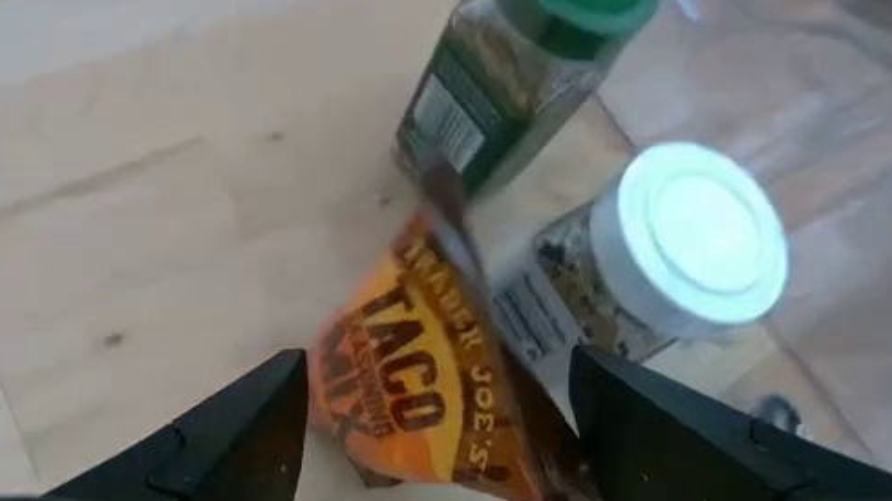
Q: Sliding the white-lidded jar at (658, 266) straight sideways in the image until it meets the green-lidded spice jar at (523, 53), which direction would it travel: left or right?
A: left
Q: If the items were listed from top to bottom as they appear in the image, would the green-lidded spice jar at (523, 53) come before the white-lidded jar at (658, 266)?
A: yes
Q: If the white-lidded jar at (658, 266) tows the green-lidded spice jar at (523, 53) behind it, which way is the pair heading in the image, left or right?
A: right
